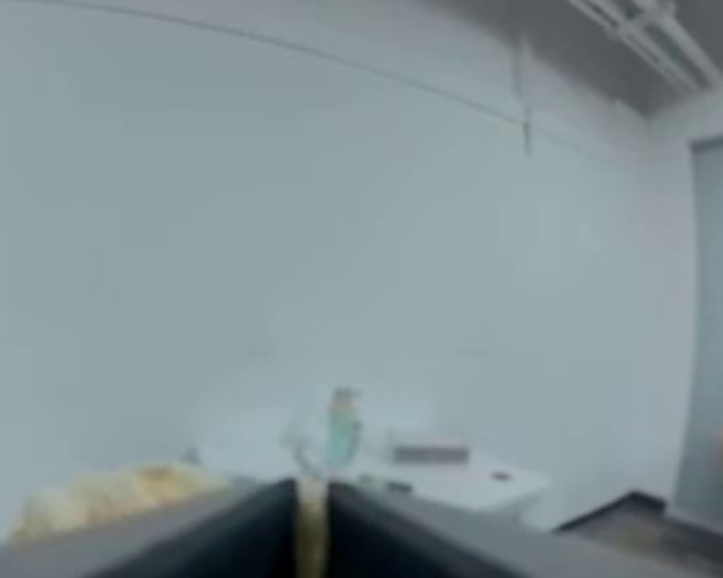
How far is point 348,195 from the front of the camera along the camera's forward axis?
149.1 centimetres

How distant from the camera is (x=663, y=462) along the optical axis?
2400 mm

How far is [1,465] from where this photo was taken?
93.7 centimetres

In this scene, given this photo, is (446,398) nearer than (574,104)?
Yes

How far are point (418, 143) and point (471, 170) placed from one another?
0.956 feet

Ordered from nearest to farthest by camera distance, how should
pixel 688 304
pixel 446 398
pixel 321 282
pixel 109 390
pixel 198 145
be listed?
pixel 109 390
pixel 198 145
pixel 321 282
pixel 446 398
pixel 688 304

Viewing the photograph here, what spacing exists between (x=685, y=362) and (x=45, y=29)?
3622 mm

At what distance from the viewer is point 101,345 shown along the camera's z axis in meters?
1.097

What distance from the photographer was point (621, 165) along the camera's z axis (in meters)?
2.402

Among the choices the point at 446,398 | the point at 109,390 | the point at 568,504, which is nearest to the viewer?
the point at 109,390

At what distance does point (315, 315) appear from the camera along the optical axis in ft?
4.680

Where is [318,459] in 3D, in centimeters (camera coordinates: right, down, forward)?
(-12.5, 52.9, 123.4)

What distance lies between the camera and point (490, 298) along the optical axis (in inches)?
71.64

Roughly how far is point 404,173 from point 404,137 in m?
0.151

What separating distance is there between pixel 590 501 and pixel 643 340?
3.480ft

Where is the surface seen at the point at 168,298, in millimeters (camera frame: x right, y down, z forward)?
(-591, 32, 1194)

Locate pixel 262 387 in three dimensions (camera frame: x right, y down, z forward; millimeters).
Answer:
(-323, 330, 1337)

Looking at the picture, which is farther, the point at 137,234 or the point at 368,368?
the point at 368,368

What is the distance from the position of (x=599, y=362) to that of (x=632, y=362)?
0.407m

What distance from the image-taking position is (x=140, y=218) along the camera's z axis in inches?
45.33

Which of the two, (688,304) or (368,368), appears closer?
(368,368)

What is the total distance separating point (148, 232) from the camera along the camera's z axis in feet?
3.816

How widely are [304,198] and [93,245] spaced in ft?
2.325
